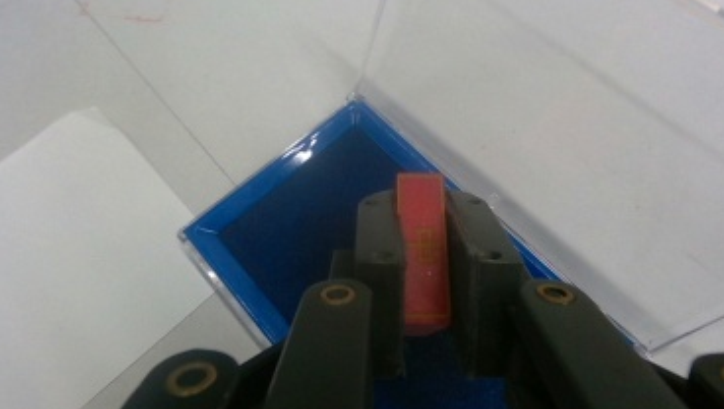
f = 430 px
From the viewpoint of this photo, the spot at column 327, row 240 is 0.148m away.
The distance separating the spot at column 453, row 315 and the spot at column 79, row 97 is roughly 0.197m.
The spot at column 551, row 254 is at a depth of 0.158m.
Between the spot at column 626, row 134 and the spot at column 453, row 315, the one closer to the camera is the spot at column 453, row 315.
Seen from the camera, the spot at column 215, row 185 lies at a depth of 0.176m.
